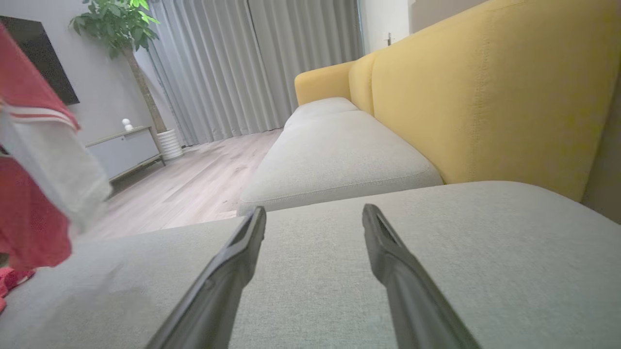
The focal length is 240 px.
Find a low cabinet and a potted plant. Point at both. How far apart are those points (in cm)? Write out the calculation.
Low cabinet: at (121, 150), depth ≈ 228.3 cm
Potted plant: at (131, 38), depth ≈ 259.1 cm
Gap across the image ≈ 133.4 cm
Depth gap = 259.1 - 228.3 = 30.8 cm
Distance = sqrt(gap across the image^2 + depth gap^2) = sqrt(133.4^2 + 30.8^2) = 136.9 cm
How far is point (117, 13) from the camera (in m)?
2.346
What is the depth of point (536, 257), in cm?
24.6
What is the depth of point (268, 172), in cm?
72.7
